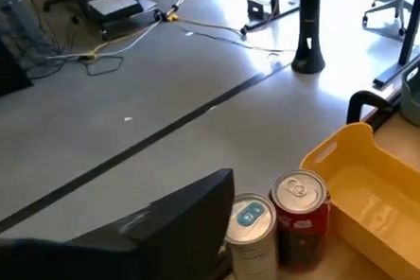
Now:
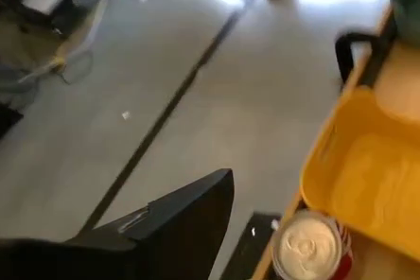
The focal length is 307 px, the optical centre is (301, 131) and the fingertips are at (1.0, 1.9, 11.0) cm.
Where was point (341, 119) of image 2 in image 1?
[343, 138]
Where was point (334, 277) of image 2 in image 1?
[313, 213]
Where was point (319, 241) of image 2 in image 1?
[309, 190]
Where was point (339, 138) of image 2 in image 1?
[335, 152]
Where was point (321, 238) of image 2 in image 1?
[311, 189]
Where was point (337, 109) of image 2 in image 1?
[343, 128]
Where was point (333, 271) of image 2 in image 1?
[314, 209]
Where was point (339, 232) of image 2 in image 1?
[325, 189]
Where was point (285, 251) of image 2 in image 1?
[281, 187]
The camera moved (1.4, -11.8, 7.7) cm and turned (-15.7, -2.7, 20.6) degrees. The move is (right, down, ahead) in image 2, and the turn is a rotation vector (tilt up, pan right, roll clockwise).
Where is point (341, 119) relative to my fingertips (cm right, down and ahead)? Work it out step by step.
Same point in image 1: (343, 138)
Lens distortion: small
With the camera's turn undone = (343, 138) rotated by (15.7, 2.7, -20.6) degrees = (344, 35)
Parallax in y = 35 - 119 = -84 px
Pixels from centre = 35 - 131 = -96 px
Depth = (focal length · move down - pixels from centre · move ahead) / parallax = (307 · (-11.8) - (-96) · 7.7) / (-84) = (-3622.6 - (-739.2)) / (-84) = -2883.4 / (-84) = 34.3 cm
Right of the camera = (x - centre x) · depth / focal length = (341 - 301) · 34.3 / 307 = 4.5 cm
Down from the camera = (y - centre y) · depth / focal length = (119 - 131) · 34.3 / 307 = -1.3 cm
Offset = (right, down, depth) - fingertips = (4.5, -1.3, 34.3) - (1.0, 1.9, 11.0) = (3.5, -3.2, 23.3) cm
Between the fingers? no
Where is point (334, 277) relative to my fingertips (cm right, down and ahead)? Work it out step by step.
Same point in image 1: (313, 213)
Lens distortion: small
With the camera's turn undone = (313, 213) rotated by (15.7, 2.7, -20.6) degrees = (339, 117)
Parallax in y = 117 - 277 = -160 px
Pixels from centre = 117 - 131 = -14 px
Depth = (focal length · move down - pixels from centre · move ahead) / parallax = (307 · (-11.8) - (-14) · 7.7) / (-160) = (-3622.6 - (-107.8)) / (-160) = -3514.8 / (-160) = 22.0 cm
Right of the camera = (x - centre x) · depth / focal length = (334 - 301) · 22.0 / 307 = 2.4 cm
Down from the camera = (y - centre y) · depth / focal length = (277 - 131) · 22.0 / 307 = 10.5 cm
Offset = (right, down, depth) - fingertips = (2.4, 10.5, 22.0) - (1.0, 1.9, 11.0) = (1.4, 8.6, 11.0) cm
Between the fingers? no
